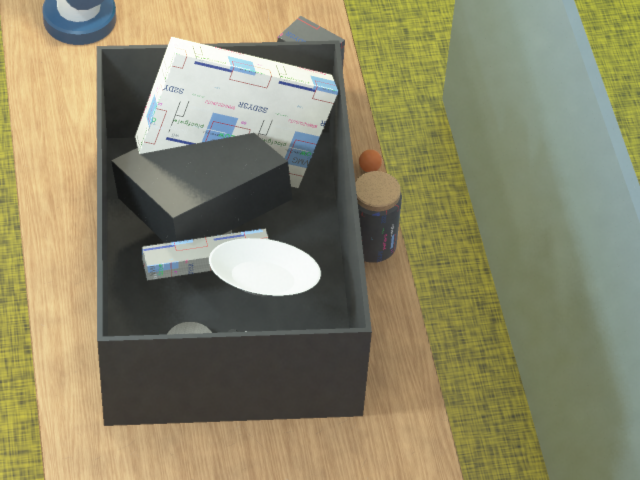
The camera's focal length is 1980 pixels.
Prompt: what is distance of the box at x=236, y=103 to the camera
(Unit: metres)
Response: 3.17 meters

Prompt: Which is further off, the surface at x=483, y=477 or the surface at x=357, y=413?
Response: the surface at x=483, y=477

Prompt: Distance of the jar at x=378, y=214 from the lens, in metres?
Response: 3.16 meters

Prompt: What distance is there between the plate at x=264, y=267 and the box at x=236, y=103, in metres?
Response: 0.29 meters

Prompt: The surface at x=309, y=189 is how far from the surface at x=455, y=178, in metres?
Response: 0.93 meters

